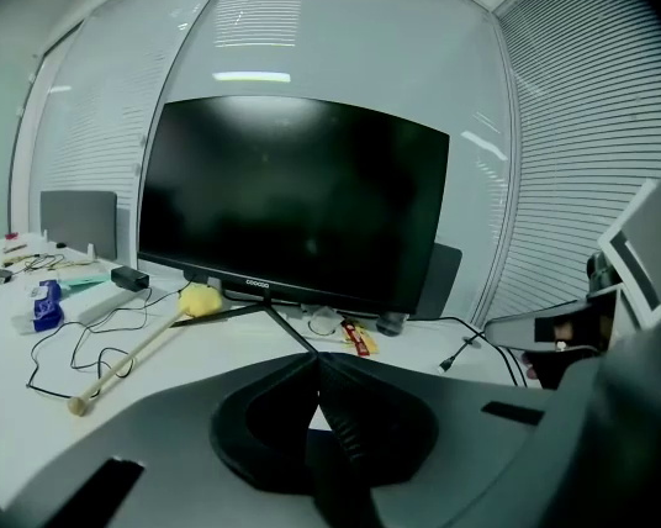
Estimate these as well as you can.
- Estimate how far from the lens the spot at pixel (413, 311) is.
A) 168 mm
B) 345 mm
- B) 345 mm
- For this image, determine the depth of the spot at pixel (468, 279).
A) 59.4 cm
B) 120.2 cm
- A) 59.4 cm
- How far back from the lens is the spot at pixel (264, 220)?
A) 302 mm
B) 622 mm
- A) 302 mm
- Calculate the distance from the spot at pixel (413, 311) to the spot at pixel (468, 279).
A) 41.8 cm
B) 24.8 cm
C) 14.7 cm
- A) 41.8 cm
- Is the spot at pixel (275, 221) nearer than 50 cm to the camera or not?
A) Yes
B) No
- A) Yes
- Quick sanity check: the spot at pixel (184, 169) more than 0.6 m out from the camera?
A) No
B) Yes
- A) No
